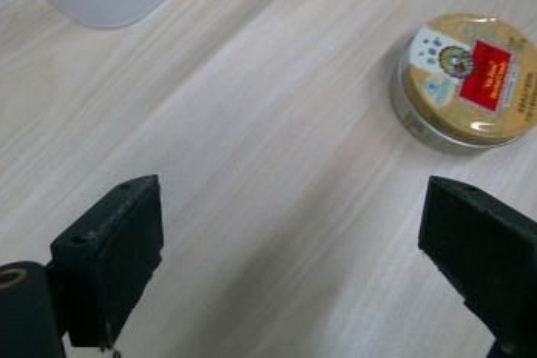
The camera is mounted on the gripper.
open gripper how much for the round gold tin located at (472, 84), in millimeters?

Approximately 72 millimeters

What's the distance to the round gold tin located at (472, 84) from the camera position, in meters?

Approximately 0.156 meters

